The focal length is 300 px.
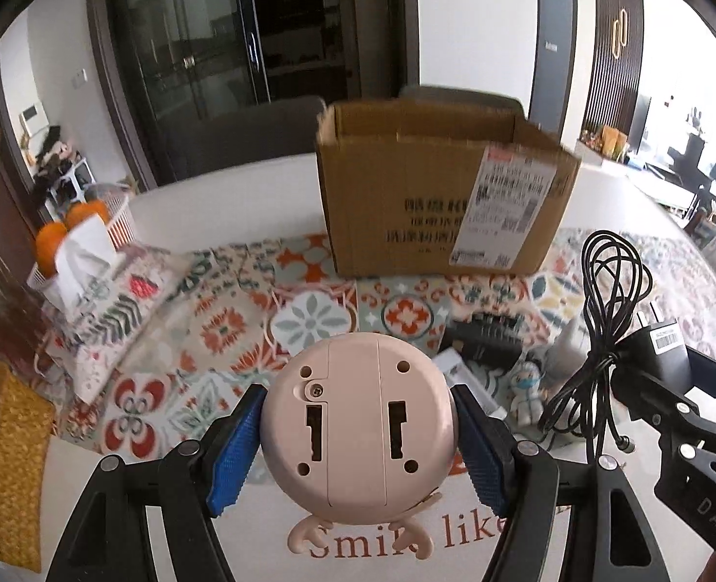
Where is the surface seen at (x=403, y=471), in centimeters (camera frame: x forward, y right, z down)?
(7.7, 1.4, 5.4)

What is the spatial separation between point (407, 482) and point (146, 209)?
27.43 inches

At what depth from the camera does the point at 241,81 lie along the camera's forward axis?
3.719 ft

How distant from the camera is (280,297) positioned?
0.310 meters

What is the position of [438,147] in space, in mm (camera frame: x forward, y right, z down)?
(206, 62, -111)

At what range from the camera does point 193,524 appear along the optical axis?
0.138ft

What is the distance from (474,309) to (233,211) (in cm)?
38.8

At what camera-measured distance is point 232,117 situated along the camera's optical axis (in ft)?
1.900

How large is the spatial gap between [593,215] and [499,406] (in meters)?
0.438

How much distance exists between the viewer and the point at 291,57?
94.31 inches

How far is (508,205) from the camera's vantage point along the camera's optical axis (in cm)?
24.1

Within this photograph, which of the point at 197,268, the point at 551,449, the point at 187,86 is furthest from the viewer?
the point at 187,86

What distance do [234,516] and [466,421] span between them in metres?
0.197

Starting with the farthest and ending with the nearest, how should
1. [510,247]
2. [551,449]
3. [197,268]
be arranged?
[197,268]
[510,247]
[551,449]

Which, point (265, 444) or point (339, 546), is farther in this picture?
point (339, 546)

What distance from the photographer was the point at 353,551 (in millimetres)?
148

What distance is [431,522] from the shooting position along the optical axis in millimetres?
159

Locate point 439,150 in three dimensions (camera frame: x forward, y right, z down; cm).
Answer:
(20.9, 6.2, -11.0)

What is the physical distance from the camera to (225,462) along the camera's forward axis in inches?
2.62

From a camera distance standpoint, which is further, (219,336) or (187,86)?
(187,86)

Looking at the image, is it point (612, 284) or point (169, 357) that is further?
point (612, 284)

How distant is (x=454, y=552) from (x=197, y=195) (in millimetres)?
655

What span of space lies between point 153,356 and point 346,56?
160.2 centimetres
